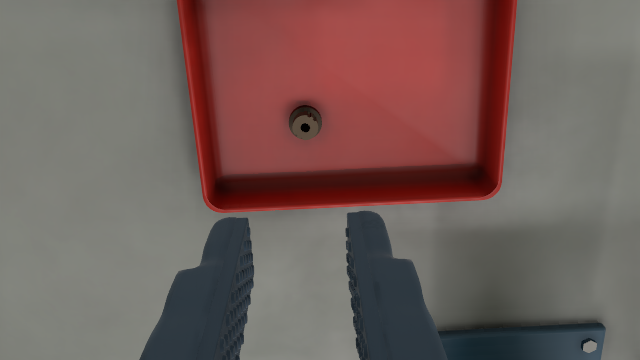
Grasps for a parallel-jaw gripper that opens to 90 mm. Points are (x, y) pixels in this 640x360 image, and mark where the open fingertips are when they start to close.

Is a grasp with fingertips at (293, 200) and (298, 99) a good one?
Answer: No

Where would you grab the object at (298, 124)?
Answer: [[269, 118], [340, 121]]

